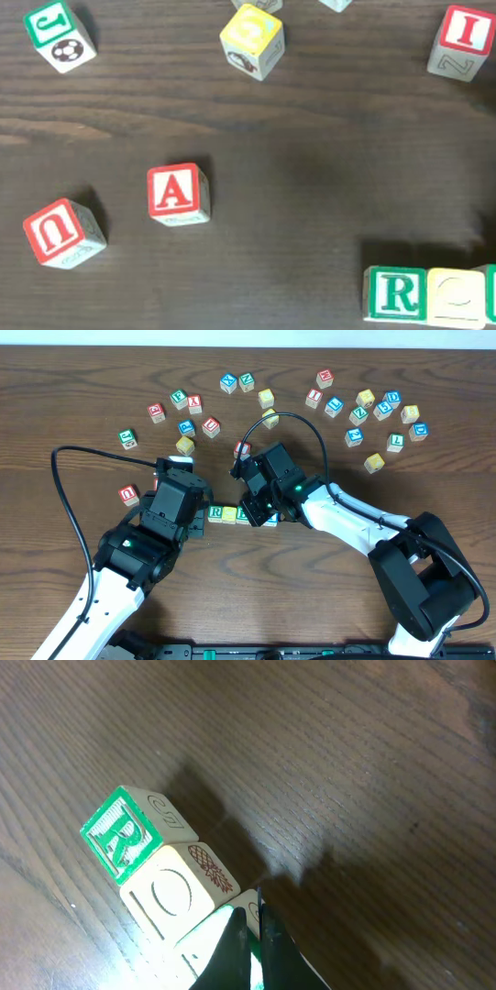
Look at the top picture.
Set the gripper width for the yellow cube seen at x=252, y=39: how wide is it?
=> 0.042 m
What is the depth value of the yellow cube seen at x=252, y=39?
=> 0.273 m
